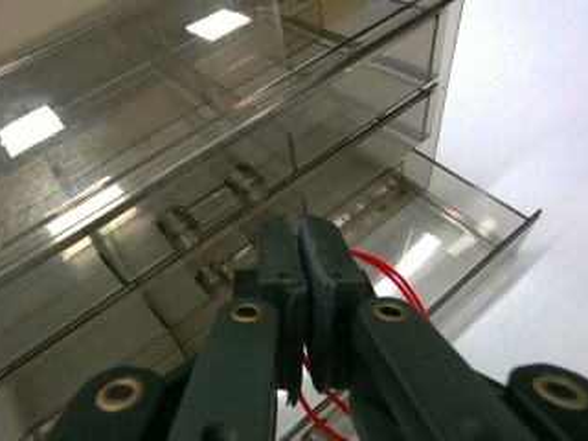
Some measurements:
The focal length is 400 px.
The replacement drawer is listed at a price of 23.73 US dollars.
Which sits closer to the camera, the spot at (533, 256) or the spot at (6, 315), in this frame? -> The spot at (6, 315)
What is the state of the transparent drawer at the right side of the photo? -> Pulled open
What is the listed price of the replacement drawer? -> 23.73 US dollars
Measure how much further back the bottom drawer at pixel (460, 236) is relative to the spot at (342, 335). In meters, please. Round it. -> Approx. 0.13 m
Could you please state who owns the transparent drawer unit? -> The photo does not show who owns the drawer unit, so I cannot tell.
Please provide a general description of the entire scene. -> A transparent, smoke-tinted drawer unit stands on a pale surface, with one drawer extending outward at the right. Bright reflections appear on its panels, and a thin red cord curves near the centre. The dark jaws of a gripper occupy the lower foreground.
